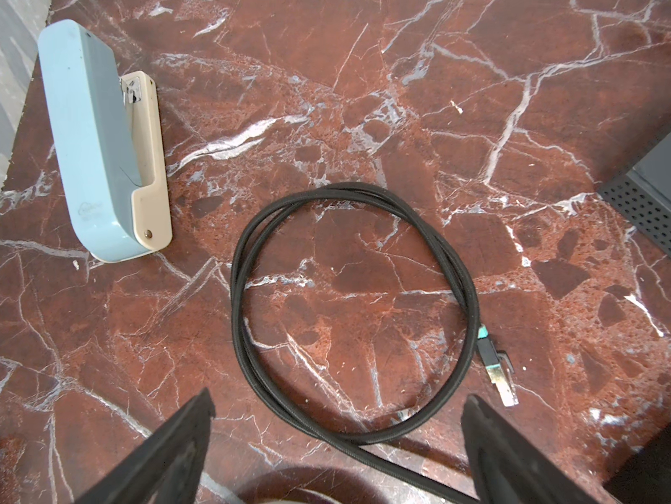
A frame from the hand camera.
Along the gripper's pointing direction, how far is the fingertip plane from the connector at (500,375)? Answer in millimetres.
The connector at (500,375): 55 mm.
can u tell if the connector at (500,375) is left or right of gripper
Going by the photo, right.
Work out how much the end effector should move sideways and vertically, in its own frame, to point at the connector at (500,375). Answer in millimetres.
You'd move 99 mm to the right and 48 mm down.
